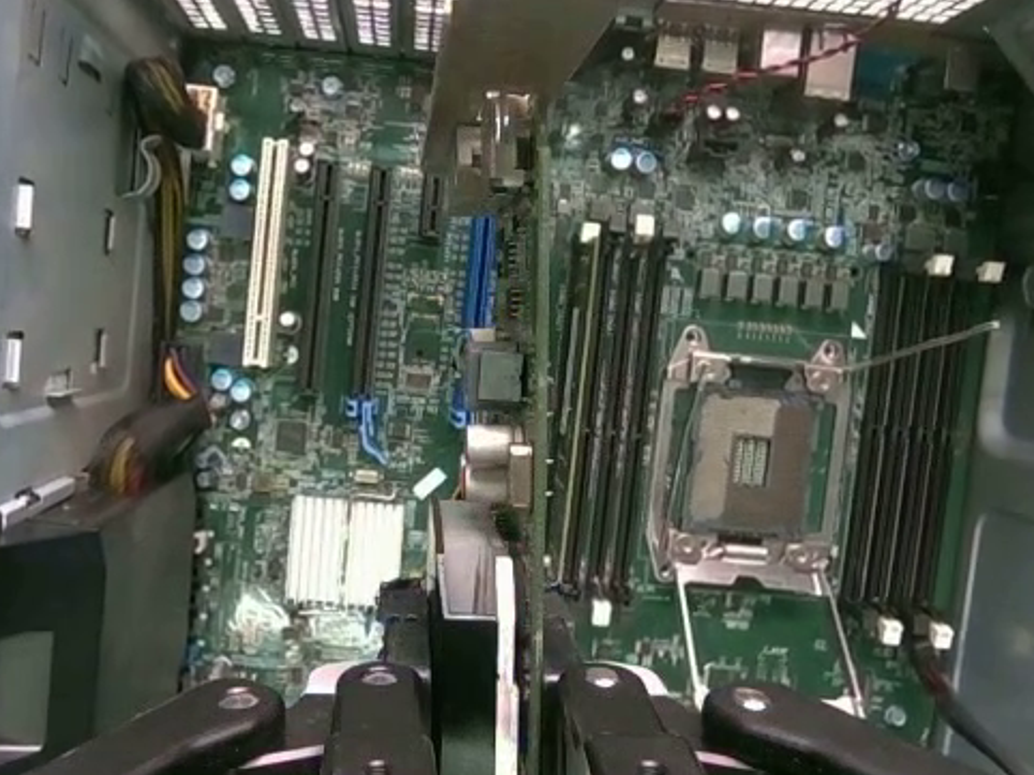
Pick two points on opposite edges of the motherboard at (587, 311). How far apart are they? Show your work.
Actual size ~ 22.0 cm
Opposite edges: (568, 611), (605, 45)
Size in the image = sqrt((605 - 568)**2 + (611 - 45)**2) = 567 px
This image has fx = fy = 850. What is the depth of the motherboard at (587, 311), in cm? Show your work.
Depth = focal length * actual size / size in the image = 850 * 22.0 / 567 = 33.0 cm
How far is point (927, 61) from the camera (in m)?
0.316
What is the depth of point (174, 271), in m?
0.319
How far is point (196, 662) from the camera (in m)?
0.335
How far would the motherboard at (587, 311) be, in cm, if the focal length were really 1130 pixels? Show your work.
Depth = focal length * actual size / size in the image = 1130 * 22.0 / 567 = 43.8 cm
